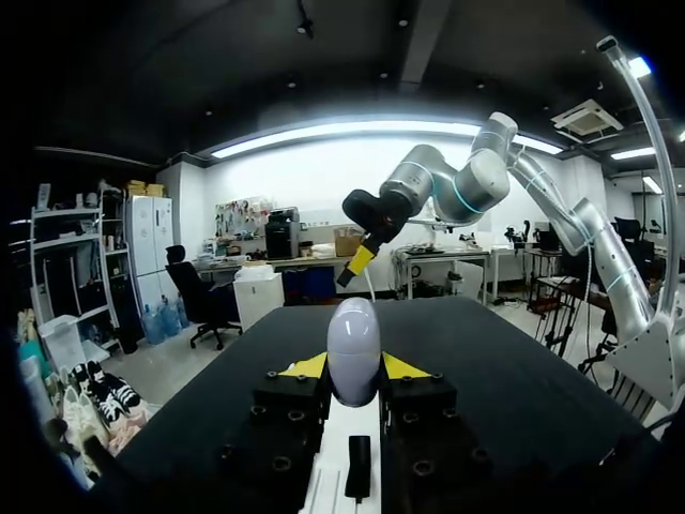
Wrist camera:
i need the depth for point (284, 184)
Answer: 10.2 feet.
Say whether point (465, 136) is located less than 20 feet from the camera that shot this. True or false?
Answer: True.
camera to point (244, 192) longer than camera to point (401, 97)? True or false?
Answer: True.
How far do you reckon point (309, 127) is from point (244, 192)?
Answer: 5.0 feet.
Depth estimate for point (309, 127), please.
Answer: 8.0 feet.
